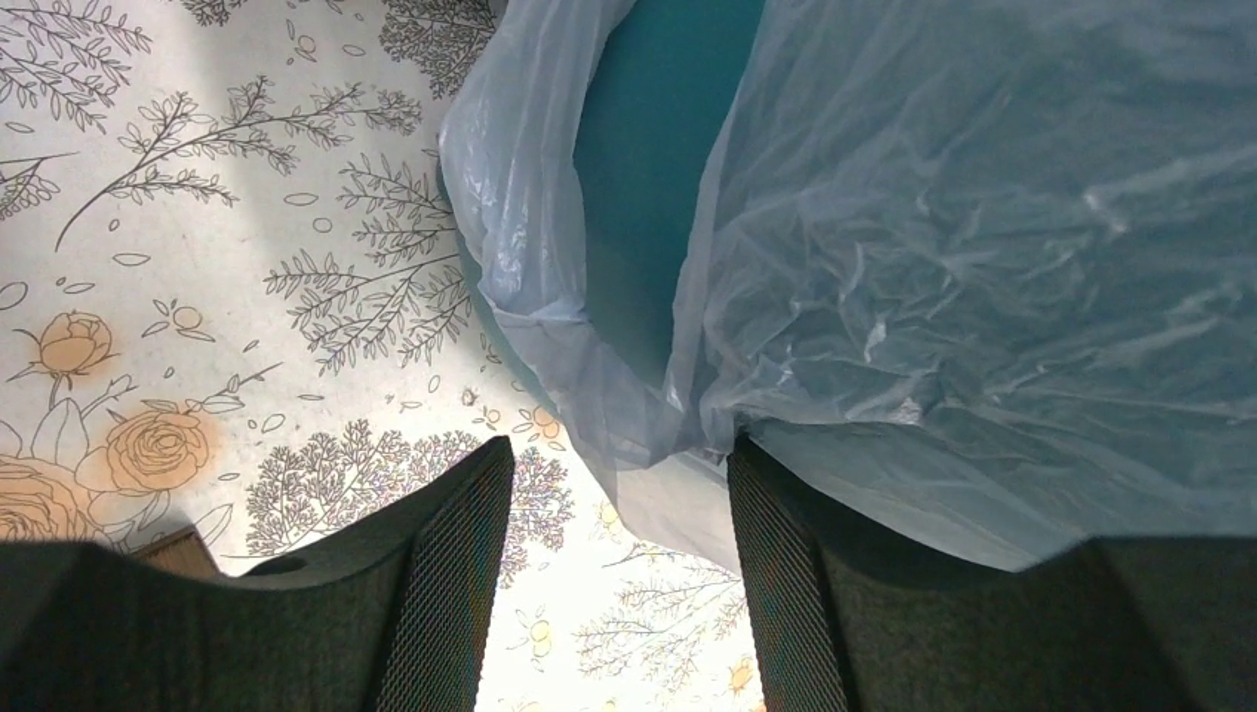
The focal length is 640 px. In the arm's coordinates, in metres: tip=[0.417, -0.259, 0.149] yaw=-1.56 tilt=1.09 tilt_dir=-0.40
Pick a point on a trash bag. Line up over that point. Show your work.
Trash bag: pixel (1019, 362)
Going straight down, the gripper lands at: (424, 429)
Offset right in the image ~ 0.010 m
Offset up in the image ~ 0.015 m
Image right, in the arm's axes = (cos(yaw), sin(yaw)) = (cos(-1.56), sin(-1.56)) = (0.011, -1.000)
Image up, in the arm's axes = (-sin(yaw), cos(yaw)) = (1.000, 0.011)
Move = offset right * image right + offset up * image up = 0.010 * (0.011, -1.000) + 0.015 * (1.000, 0.011) = (0.015, -0.010) m
New position = tip + move = (0.417, -0.259) + (0.015, -0.010) = (0.432, -0.269) m
Length of the move = sqrt(0.015**2 + (-0.010)**2) = 0.018 m
Lined up before the move (within 0.02 m)? 0.018 < 0.02, so yes
